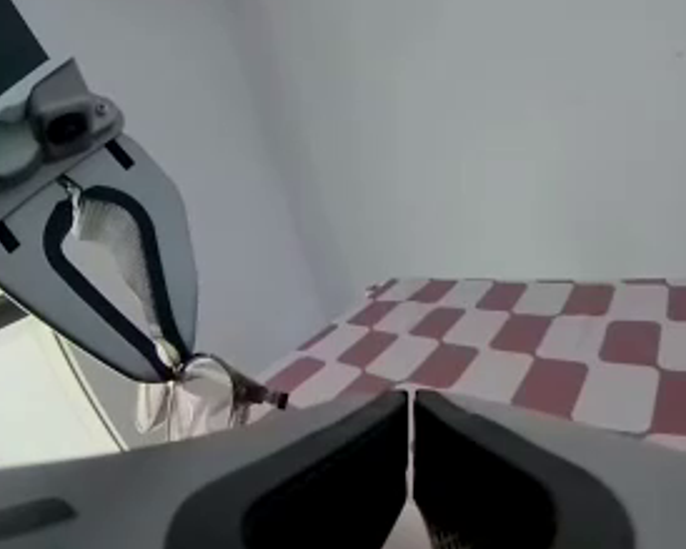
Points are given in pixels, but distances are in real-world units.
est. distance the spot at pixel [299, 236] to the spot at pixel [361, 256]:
0.37 meters
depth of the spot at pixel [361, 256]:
1.58 meters
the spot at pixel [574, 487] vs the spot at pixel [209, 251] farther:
the spot at pixel [209, 251]
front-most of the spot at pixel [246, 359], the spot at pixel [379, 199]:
the spot at pixel [379, 199]
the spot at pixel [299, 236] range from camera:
1.79 meters
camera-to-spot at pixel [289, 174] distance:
1.64 meters
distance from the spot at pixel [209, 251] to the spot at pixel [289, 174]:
0.48 meters
